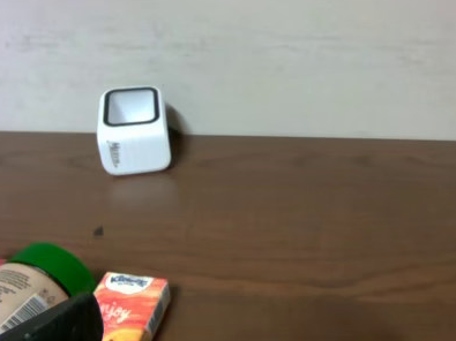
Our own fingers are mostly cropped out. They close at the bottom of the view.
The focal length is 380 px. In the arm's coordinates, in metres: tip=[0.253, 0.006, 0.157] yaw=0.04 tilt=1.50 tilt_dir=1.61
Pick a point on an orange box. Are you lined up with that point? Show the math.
Orange box: pixel (133, 297)
Spot straight below the gripper: below the picture
Gap right in the picture ≈ -0.117 m
Gap up in the picture ≈ 0.138 m
Picture right, in the arm's axes = (cos(yaw), sin(yaw)) = (cos(0.04), sin(0.04)) = (0.999, 0.040)
Picture up, in the arm's axes = (-sin(yaw), cos(yaw)) = (-0.040, 0.999)
Move = gap right × picture right + gap up × picture up = -0.117 × (0.999, 0.040) + 0.138 × (-0.040, 0.999) = (-0.122, 0.133) m
Target = tip + move = (0.253, 0.006) + (-0.122, 0.133) = (0.131, 0.139) m
Length of the move = √((-0.122)² + 0.133²) = 0.180 m
Lined up (within 0.02 m)? 0.180 ≥ 0.02, so no
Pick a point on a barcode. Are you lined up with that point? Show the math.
Barcode: pixel (23, 311)
Spot straight below the gripper: below the picture
Gap right in the picture ≈ -0.167 m
Gap up in the picture ≈ 0.100 m
Picture right, in the arm's axes = (cos(yaw), sin(yaw)) = (cos(0.04), sin(0.04)) = (0.999, 0.040)
Picture up, in the arm's axes = (-sin(yaw), cos(yaw)) = (-0.040, 0.999)
Move = gap right × picture right + gap up × picture up = -0.167 × (0.999, 0.040) + 0.100 × (-0.040, 0.999) = (-0.171, 0.093) m
Target = tip + move = (0.253, 0.006) + (-0.171, 0.093) = (0.082, 0.099) m
Length of the move = √((-0.171)² + 0.093²) = 0.195 m
Lined up (within 0.02 m)? 0.195 ≥ 0.02, so no
